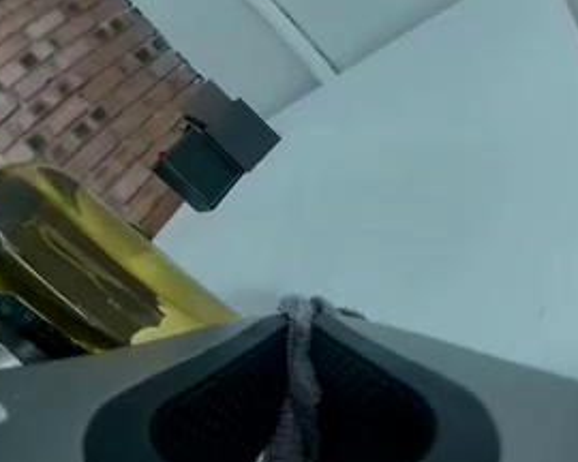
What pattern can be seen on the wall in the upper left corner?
It has a brick pattern with lighter lines between reddish-brown and darker bricks.
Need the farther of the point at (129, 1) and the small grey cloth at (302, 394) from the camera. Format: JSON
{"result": "point at (129, 1)"}
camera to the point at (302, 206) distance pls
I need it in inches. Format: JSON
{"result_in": 11.4}
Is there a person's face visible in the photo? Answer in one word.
No
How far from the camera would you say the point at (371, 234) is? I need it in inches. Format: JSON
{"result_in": 7.8}
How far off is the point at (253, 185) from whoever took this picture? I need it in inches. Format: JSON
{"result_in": 17.6}
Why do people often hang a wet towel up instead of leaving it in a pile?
Hanging it lets air reach more of the fabric, so it dries faster and is less likely to smell musty.
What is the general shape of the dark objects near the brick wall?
Boxy, with straight edges
